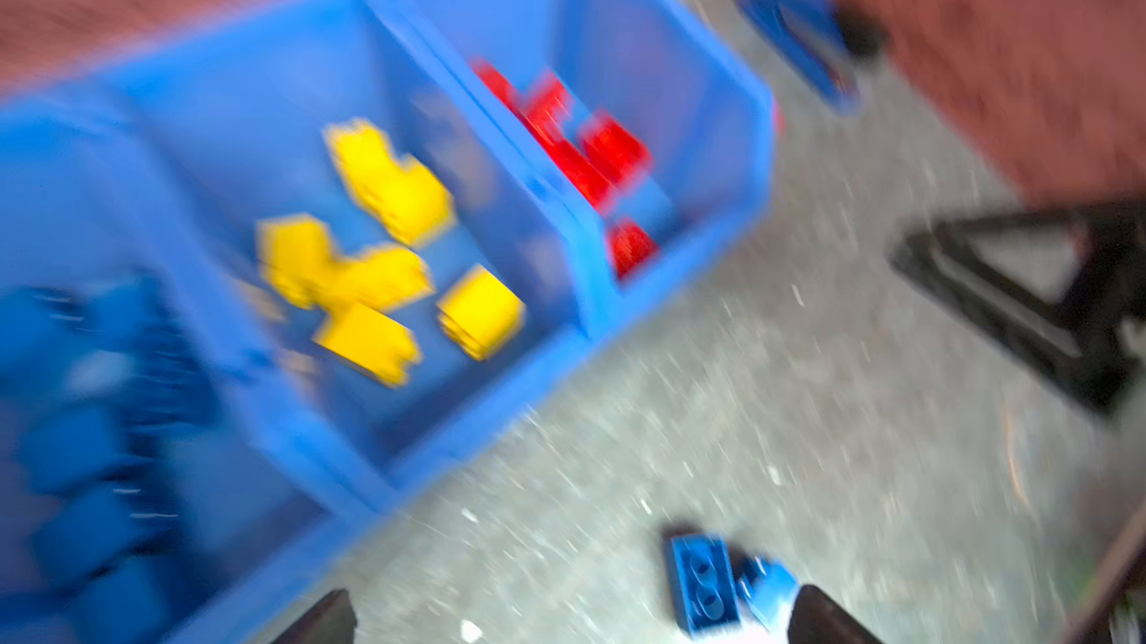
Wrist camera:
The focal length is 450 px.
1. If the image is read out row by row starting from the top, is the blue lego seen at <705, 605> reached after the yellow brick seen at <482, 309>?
Yes
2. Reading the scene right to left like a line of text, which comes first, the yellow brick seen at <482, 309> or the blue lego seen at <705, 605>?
The blue lego
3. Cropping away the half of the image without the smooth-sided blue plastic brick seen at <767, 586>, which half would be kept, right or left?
Right
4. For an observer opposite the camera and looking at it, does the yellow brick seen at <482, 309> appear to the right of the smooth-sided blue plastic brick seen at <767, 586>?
Yes
